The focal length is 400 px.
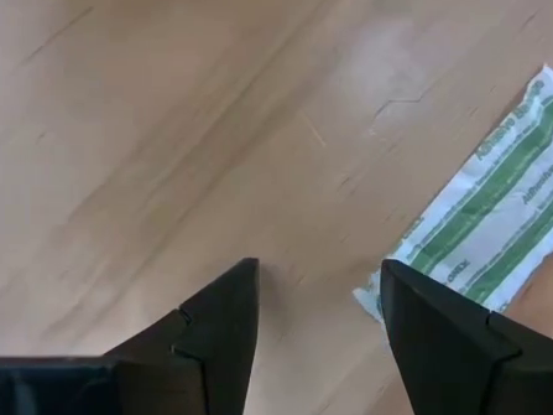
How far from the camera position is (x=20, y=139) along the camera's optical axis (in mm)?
95

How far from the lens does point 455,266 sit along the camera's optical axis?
0.115 meters

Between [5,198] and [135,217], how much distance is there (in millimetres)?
30

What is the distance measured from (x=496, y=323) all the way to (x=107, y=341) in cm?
9.2

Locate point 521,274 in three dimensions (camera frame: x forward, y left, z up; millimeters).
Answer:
(116, -73, -20)

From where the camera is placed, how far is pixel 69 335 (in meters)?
0.103

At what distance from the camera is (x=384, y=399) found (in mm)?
119

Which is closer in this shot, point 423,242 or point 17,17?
point 17,17

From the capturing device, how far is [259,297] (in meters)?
0.109

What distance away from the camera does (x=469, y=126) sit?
109 millimetres

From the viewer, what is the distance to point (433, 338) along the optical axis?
74 mm

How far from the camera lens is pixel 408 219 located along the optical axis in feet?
0.364

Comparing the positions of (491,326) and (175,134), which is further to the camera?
(175,134)

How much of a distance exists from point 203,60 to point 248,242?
47 mm

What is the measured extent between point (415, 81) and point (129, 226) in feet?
0.271

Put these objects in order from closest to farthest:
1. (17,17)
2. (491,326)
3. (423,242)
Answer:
(491,326), (17,17), (423,242)

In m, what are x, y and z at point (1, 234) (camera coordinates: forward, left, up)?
(0.097, 0.066, -0.007)
